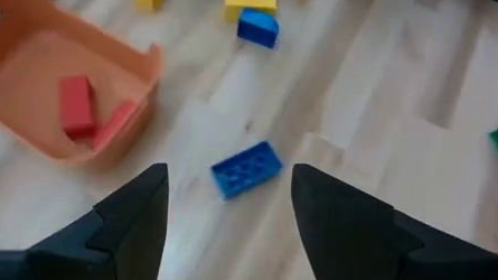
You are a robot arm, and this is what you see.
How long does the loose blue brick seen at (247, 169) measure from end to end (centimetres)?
6.9
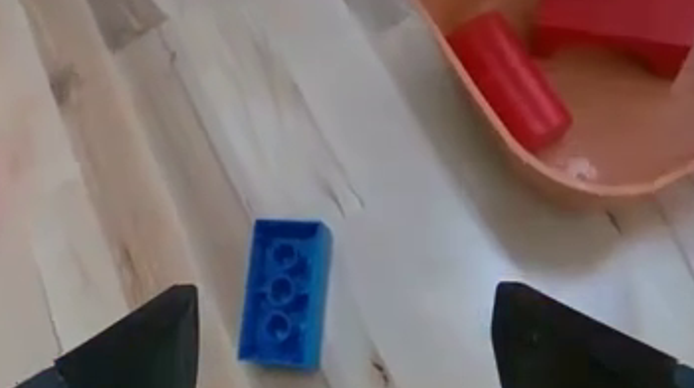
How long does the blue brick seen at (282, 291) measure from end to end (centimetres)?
6.5
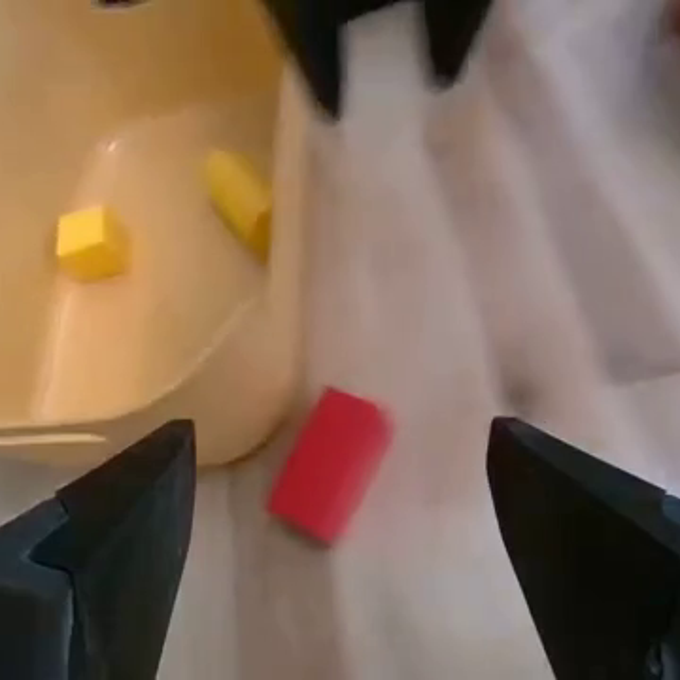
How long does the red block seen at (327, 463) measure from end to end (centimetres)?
6.1
